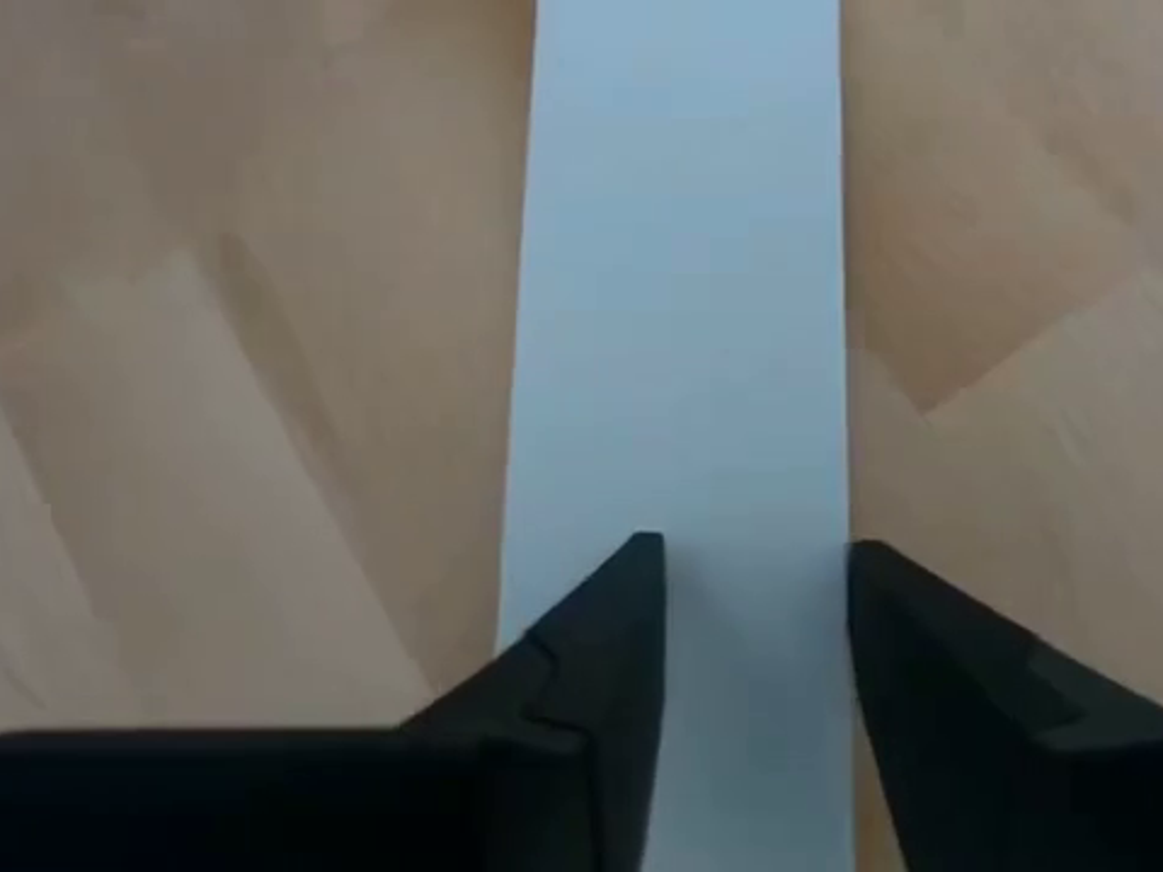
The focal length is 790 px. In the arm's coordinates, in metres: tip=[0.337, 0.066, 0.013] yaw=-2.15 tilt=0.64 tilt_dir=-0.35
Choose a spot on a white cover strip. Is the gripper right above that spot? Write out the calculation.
White cover strip: pixel (679, 437)
Going straight down, the gripper lands at: (750, 573)
Offset right in the picture ~ -0.010 m
Offset up in the picture ~ 0.020 m
Picture right, in the arm's axes = (cos(yaw), sin(yaw)) = (cos(-2.15), sin(-2.15)) = (-0.547, -0.837)
Picture up, in the arm's axes = (-sin(yaw), cos(yaw)) = (0.837, -0.547)
Move = offset right * picture right + offset up * picture up = -0.010 * (-0.547, -0.837) + 0.020 * (0.837, -0.547) = (0.022, -0.003) m
Goal = tip + move = (0.337, 0.066) + (0.022, -0.003) = (0.359, 0.063) m
Distance to move = sqrt(0.022**2 + (-0.003)**2) = 0.022 m
Lined up (within 0.02 m)? 0.022 >= 0.02, so no
